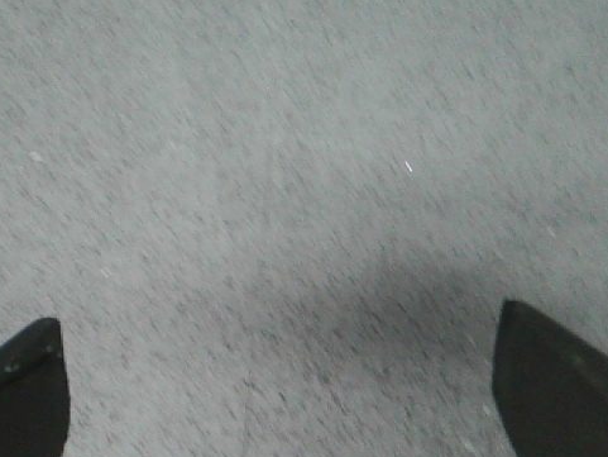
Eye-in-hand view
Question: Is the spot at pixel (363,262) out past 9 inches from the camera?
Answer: Yes

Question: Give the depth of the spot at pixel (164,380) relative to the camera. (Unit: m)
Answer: It's 0.363 metres away.

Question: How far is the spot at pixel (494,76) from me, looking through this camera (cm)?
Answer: The spot at pixel (494,76) sits about 43.4 centimetres away.

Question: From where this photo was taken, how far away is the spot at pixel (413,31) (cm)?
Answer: Roughly 44.1 centimetres from the viewpoint.

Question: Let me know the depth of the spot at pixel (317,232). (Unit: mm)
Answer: It's roughly 394 millimetres from the lens.

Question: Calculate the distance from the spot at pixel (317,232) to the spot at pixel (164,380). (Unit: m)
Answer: 0.127 metres or so.

